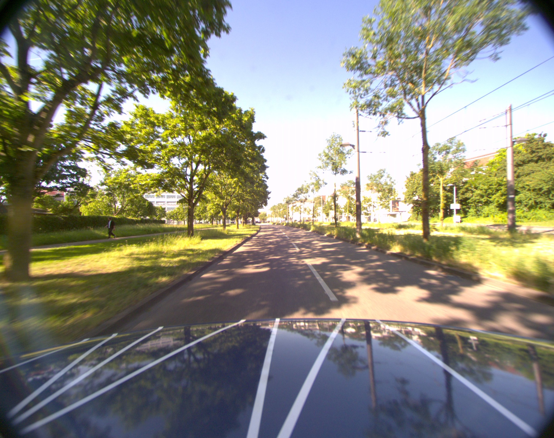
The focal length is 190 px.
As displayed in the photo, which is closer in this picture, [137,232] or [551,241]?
[551,241]

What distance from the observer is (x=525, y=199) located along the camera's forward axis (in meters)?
23.3

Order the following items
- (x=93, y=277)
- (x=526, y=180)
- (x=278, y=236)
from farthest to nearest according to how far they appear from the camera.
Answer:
(x=526, y=180) > (x=278, y=236) > (x=93, y=277)

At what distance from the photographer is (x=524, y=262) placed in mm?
4705

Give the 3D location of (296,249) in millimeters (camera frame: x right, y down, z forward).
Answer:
(975, 1522, 10302)

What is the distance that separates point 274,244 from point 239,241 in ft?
7.83

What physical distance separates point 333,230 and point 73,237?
796 inches

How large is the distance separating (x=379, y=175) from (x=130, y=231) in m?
31.4

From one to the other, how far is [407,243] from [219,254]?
26.9ft

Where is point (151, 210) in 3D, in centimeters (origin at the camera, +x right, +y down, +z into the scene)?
(-3984, -345, 6115)

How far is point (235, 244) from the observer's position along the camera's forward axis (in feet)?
38.5

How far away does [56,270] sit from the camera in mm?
6299

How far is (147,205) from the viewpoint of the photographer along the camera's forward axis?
6008 centimetres

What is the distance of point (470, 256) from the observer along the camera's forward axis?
5.24m

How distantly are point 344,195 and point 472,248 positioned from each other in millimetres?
35110

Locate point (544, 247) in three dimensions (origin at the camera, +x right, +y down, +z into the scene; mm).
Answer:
(11791, 1142, 8619)

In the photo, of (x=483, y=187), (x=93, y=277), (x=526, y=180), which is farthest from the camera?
(x=483, y=187)

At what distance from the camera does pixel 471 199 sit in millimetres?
28603

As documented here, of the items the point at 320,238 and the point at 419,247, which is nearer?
the point at 419,247

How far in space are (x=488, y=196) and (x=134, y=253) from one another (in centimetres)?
4190

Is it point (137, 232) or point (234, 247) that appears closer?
point (234, 247)

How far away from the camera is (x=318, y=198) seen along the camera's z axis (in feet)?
189

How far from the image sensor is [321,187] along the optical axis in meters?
27.5
